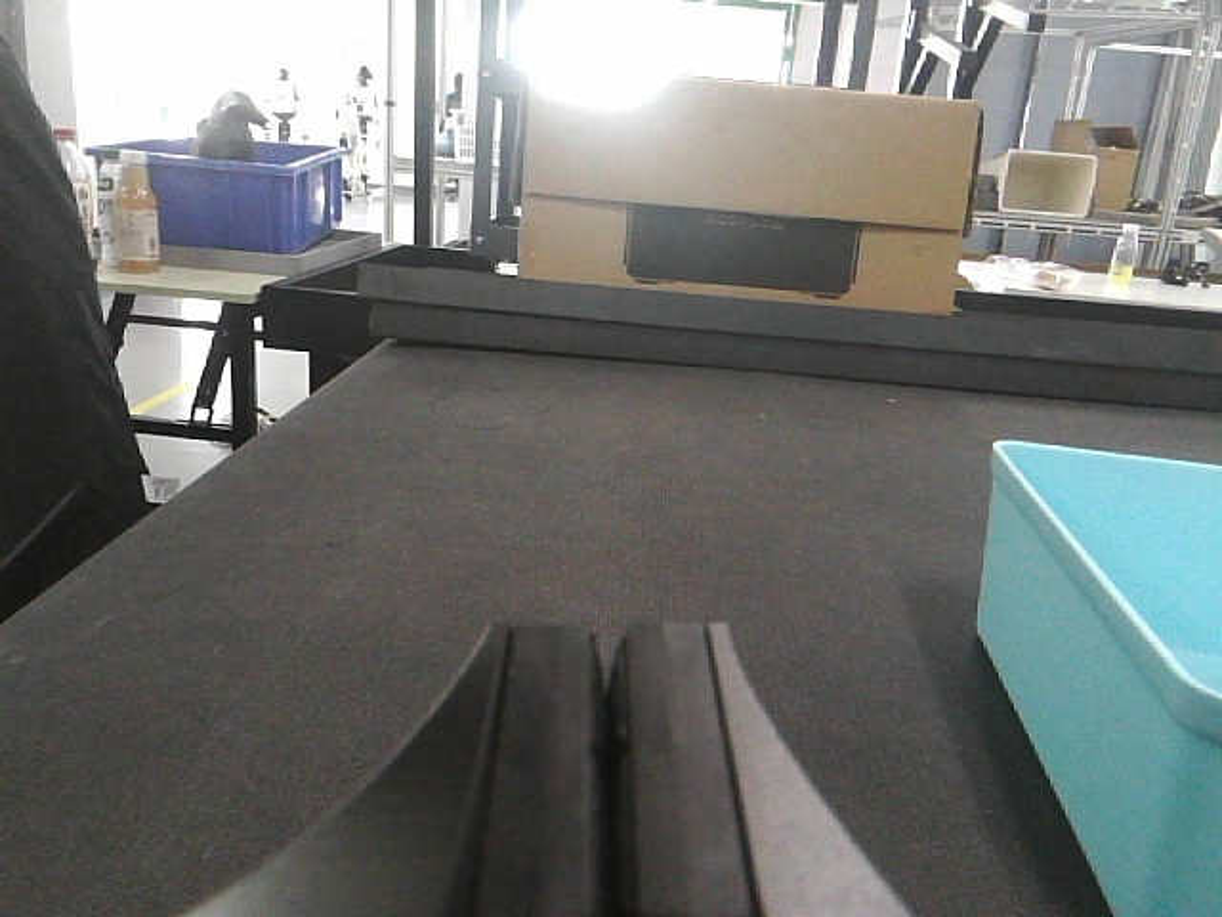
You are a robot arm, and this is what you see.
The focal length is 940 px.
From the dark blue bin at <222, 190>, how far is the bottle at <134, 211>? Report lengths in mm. It comes to 179 millimetres.
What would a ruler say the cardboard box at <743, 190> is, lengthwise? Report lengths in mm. 482 millimetres end to end.
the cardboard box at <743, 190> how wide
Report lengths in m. roughly 0.223 metres
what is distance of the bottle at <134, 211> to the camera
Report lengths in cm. 166.0 centimetres or so.
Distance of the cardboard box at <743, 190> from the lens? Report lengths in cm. I'd say 102.8 centimetres.
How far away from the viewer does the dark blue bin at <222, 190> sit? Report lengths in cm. The camera is 179.1 centimetres from the dark blue bin at <222, 190>.
